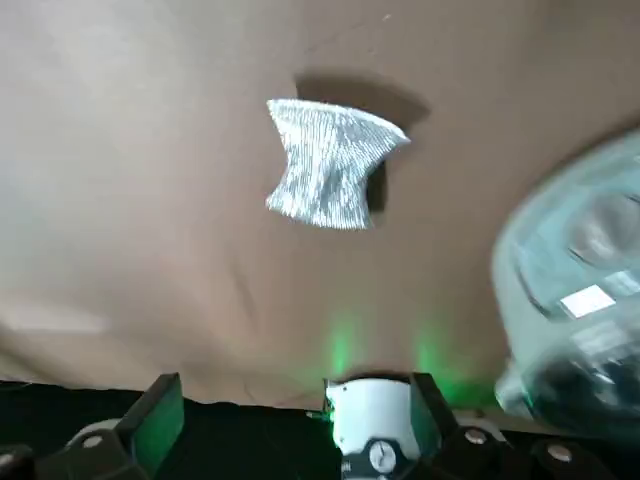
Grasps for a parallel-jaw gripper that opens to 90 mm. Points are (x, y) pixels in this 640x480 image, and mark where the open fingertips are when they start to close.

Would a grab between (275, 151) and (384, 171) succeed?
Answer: Yes

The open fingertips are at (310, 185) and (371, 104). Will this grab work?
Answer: No

